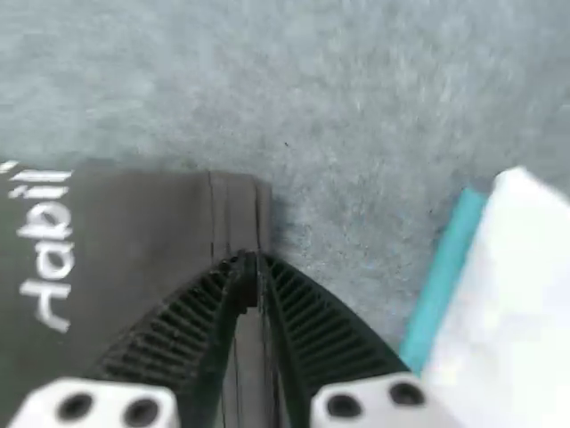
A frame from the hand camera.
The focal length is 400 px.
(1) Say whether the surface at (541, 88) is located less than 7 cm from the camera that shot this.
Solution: no
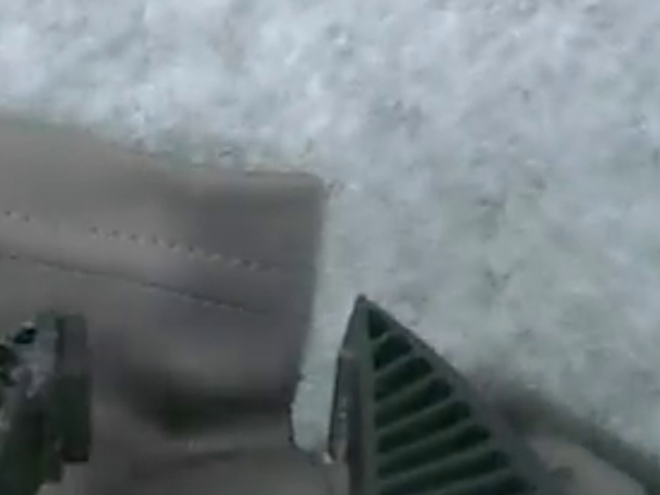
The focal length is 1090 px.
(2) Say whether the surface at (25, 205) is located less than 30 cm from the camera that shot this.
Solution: yes
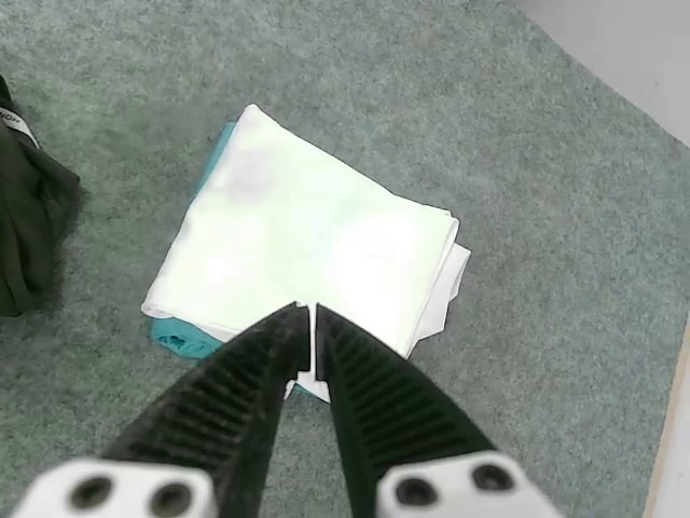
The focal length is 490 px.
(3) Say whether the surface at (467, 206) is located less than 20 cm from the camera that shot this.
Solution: no
